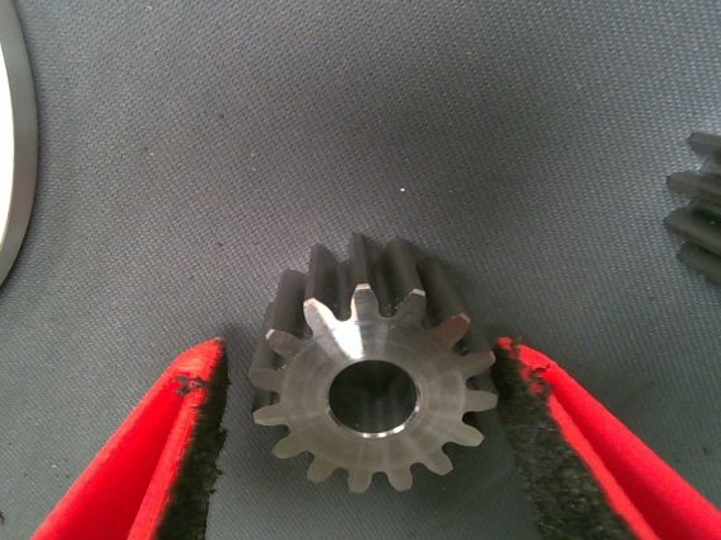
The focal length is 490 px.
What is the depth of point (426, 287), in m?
0.089
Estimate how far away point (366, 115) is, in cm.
9.0
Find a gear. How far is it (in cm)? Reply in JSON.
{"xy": [348, 387], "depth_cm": 9.2}
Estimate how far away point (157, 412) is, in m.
0.076
